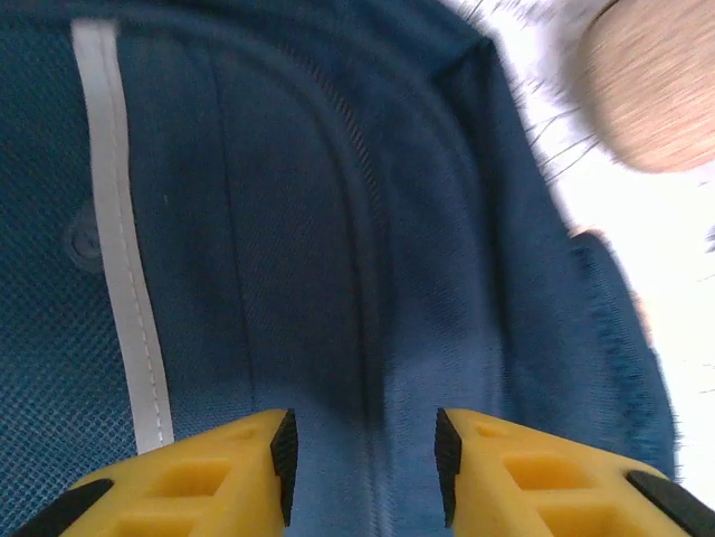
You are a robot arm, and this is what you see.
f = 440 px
**Question:** distance between the surface at (616, 105) and the surface at (666, 84)? Measure in mm. Tell me briefly.
**Answer:** About 14 mm.

**Question:** So how far away from us is the surface at (579, 198) in this picture? Measure in mm. Tell me briefly.
**Answer:** 173 mm, roughly.

**Question:** How distant is the surface at (655, 310) from the surface at (579, 198)? Measure in mm. Answer in a sentence.
**Answer:** I'd say 57 mm.

**Question:** From the camera's point of view, is the surface at (575, 114) or the surface at (616, 105) farther away? Answer in a sentence.
**Answer:** The surface at (575, 114) is the farther one.

**Question:** Can you estimate how far the surface at (599, 163) is from the surface at (575, 114)? Measure in mm. Answer in a sentence.
**Answer:** That's roughly 21 mm.

**Question:** The surface at (601, 160) is further than the surface at (666, 84) by how much? Measure in mm. Answer in a sentence.
**Answer:** The surface at (601, 160) sits 37 mm further back.

